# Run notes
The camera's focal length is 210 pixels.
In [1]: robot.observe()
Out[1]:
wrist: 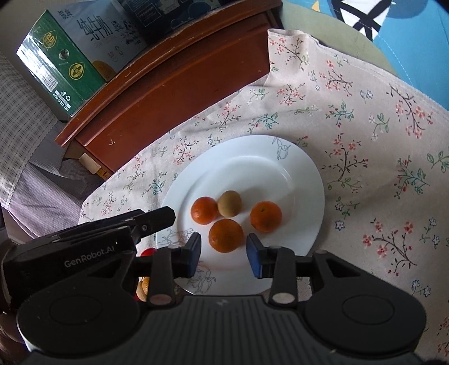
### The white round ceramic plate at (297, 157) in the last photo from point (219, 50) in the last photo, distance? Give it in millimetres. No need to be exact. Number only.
226

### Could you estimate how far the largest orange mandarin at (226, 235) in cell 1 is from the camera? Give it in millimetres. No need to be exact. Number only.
196

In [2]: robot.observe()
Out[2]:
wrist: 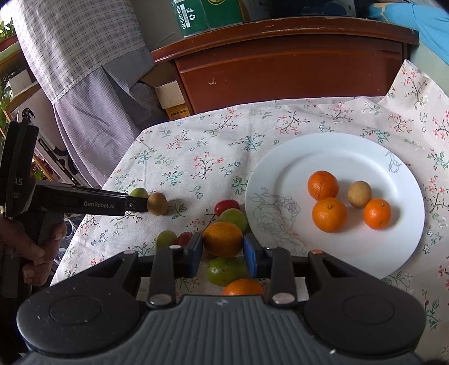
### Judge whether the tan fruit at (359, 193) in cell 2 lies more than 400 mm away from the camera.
no

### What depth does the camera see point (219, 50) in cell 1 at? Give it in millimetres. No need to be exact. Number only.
294

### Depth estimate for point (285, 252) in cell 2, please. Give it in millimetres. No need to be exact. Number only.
90

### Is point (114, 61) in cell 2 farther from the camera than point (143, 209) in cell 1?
yes

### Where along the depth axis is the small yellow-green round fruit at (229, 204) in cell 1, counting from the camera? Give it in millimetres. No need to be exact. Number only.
217

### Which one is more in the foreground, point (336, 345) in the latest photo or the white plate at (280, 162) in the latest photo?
point (336, 345) in the latest photo

